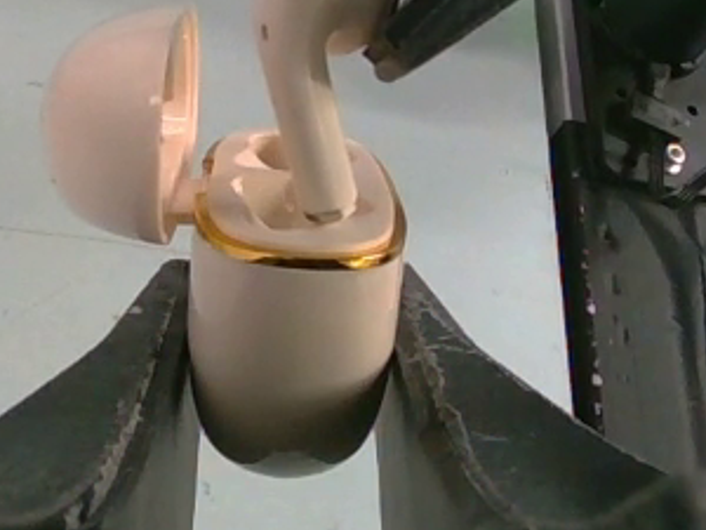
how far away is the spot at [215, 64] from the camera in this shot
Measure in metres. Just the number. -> 0.435
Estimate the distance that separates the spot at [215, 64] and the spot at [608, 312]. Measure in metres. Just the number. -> 0.200
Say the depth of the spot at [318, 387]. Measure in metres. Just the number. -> 0.104
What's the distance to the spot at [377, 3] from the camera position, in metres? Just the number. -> 0.097
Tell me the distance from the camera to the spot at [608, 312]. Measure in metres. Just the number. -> 0.444
